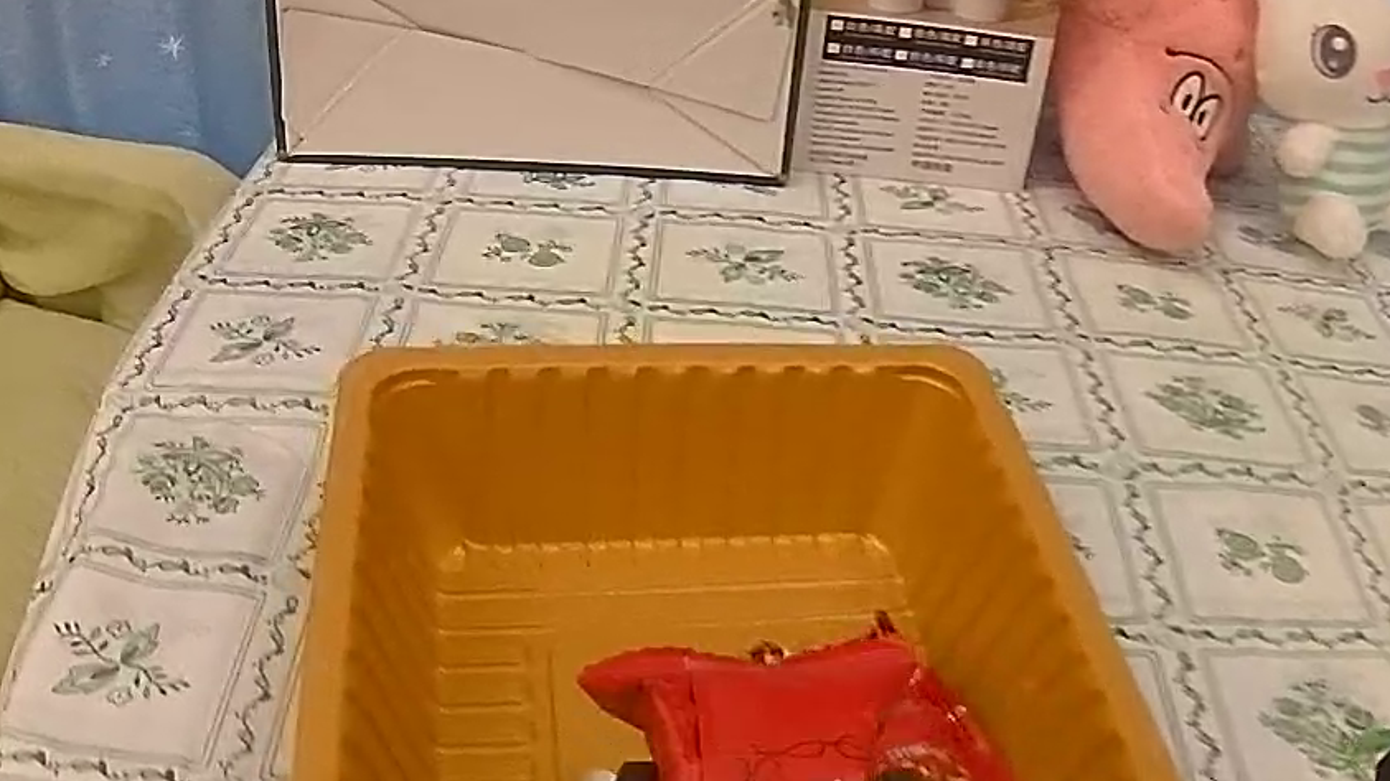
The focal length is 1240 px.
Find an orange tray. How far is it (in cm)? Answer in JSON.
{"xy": [528, 513], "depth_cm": 41.5}
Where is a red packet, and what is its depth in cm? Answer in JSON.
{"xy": [767, 750], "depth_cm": 14.6}
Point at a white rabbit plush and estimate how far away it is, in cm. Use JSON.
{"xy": [1334, 37], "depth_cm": 59.0}
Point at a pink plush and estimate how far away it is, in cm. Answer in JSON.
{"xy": [1159, 14], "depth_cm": 62.1}
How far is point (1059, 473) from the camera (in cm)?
48.2
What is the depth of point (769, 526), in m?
0.435
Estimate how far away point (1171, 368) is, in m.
0.548
